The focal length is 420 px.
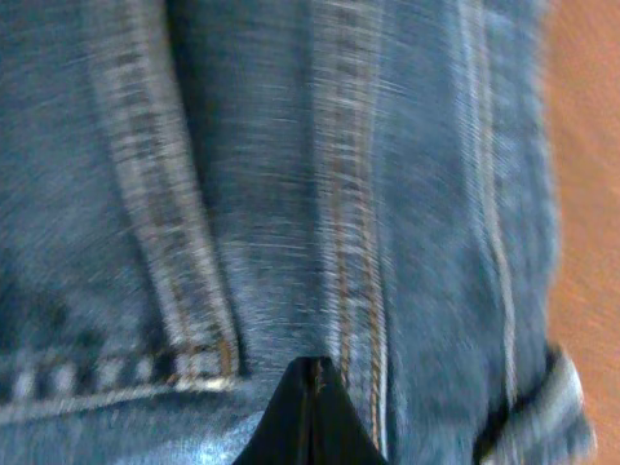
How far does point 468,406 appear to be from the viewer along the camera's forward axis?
17.2 cm

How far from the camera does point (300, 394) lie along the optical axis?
75 mm

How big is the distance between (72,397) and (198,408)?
0.125 ft

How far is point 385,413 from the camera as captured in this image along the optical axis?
161 mm

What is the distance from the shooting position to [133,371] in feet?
0.443

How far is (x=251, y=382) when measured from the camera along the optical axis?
14.4cm

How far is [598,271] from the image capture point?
20.1 cm

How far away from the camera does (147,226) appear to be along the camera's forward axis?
142 millimetres

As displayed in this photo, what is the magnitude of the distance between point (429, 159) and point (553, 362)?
0.109m

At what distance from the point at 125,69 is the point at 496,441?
20.3cm

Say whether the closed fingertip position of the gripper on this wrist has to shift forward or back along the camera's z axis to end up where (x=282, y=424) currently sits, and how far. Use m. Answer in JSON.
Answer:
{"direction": "back", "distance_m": 0.030}

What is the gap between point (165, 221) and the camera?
143 mm

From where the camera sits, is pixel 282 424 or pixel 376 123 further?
pixel 376 123

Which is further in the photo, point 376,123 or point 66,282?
point 376,123

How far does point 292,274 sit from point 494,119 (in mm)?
114

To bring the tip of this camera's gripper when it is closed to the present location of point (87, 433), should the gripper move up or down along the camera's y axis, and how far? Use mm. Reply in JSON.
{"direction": "down", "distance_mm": 27}

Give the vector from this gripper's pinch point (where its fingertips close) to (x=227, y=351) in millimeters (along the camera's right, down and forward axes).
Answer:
(-28, 7, 49)

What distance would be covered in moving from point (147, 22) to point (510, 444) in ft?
0.711

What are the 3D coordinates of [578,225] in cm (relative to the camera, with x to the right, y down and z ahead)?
(12.9, -0.3, 19.8)

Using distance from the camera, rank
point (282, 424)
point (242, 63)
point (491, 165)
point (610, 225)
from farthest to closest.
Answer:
1. point (610, 225)
2. point (491, 165)
3. point (242, 63)
4. point (282, 424)

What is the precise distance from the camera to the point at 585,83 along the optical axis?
20.5 centimetres

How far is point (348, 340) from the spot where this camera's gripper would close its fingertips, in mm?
64

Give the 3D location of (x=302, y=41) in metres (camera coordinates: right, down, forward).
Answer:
(-0.003, -0.071, 0.156)

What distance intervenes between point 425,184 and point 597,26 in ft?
0.448

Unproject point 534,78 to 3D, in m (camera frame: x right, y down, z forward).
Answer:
(0.104, -0.072, 0.193)

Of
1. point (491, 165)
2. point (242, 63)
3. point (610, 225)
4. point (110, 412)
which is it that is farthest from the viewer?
point (610, 225)
